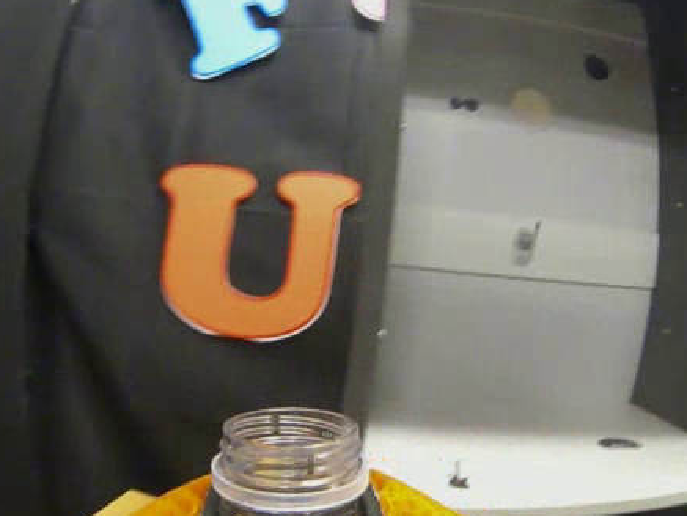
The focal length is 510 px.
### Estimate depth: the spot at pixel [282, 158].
Approximately 72.6 cm.

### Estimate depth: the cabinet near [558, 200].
Approximately 50.7 cm.

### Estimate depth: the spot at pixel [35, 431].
Approximately 71.1 cm.

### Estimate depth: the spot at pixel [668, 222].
Approximately 47.1 cm.

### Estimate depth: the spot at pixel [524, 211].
Approximately 51.0 cm.

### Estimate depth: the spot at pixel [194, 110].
Approximately 75.1 cm.

